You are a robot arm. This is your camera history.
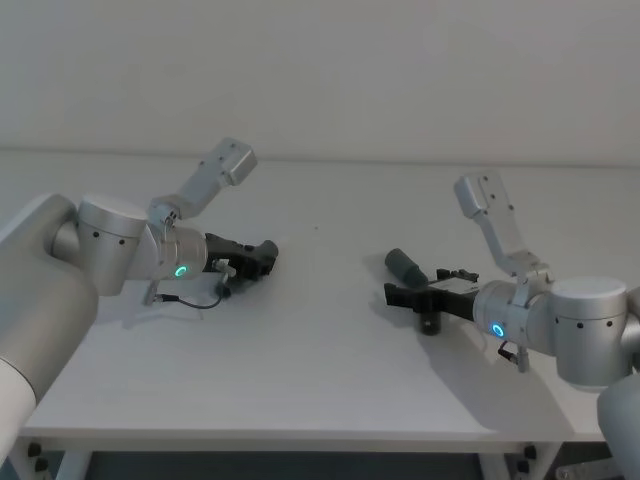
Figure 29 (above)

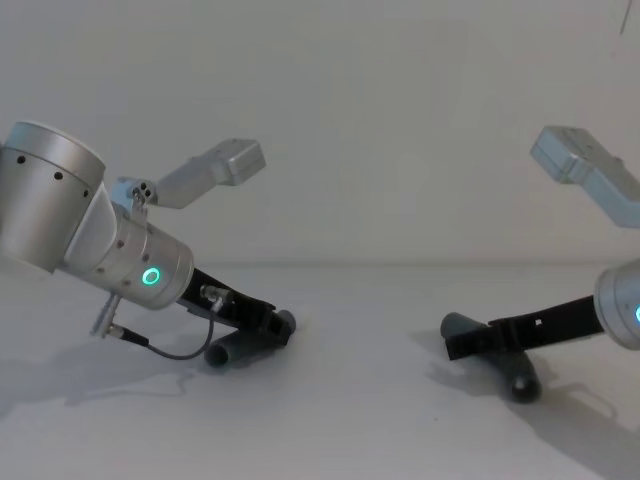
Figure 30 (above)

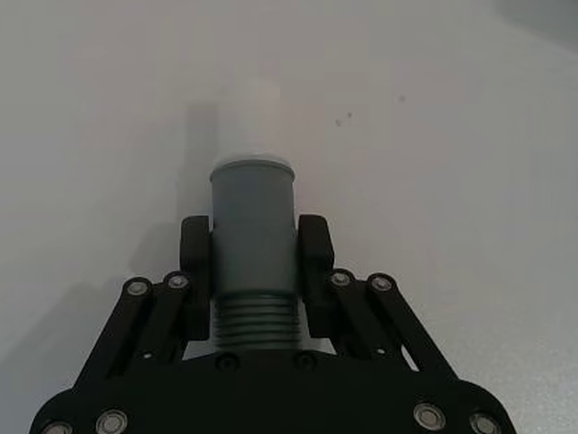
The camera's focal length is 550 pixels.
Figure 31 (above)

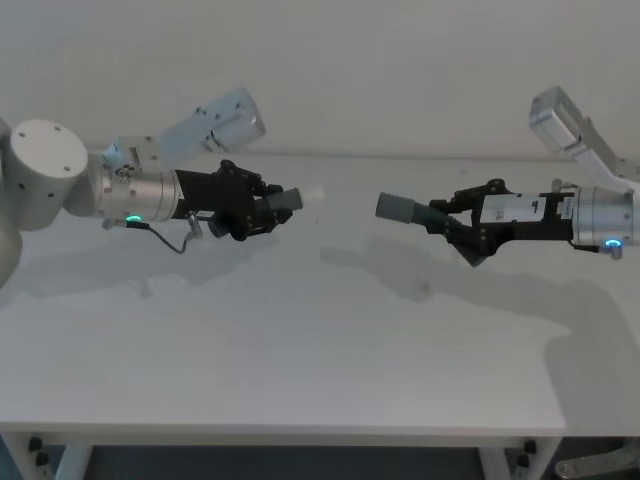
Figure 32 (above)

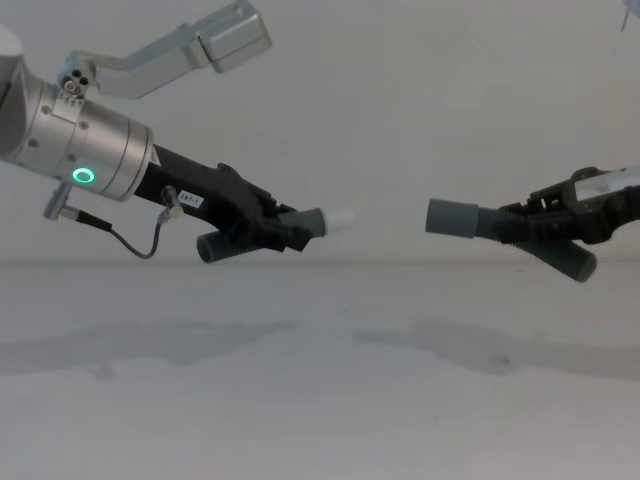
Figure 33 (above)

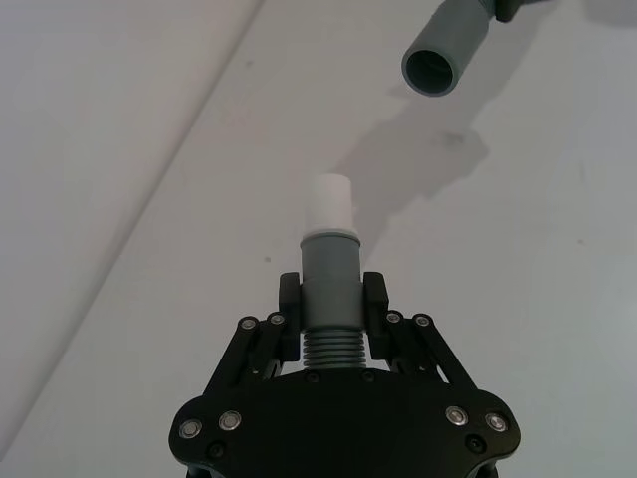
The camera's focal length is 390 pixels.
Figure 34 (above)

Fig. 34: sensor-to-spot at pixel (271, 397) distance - 101 mm.
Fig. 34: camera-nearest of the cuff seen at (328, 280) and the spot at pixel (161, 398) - The cuff seen at (328, 280).
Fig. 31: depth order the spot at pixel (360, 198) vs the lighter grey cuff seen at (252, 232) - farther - The spot at pixel (360, 198).
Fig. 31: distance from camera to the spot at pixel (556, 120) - 207 mm.
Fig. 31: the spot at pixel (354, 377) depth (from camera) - 108 mm.
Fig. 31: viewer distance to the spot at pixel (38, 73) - 165 mm.
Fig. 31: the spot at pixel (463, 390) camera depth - 108 mm.
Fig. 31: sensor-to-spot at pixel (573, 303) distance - 185 mm.
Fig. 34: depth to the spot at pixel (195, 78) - 427 mm.
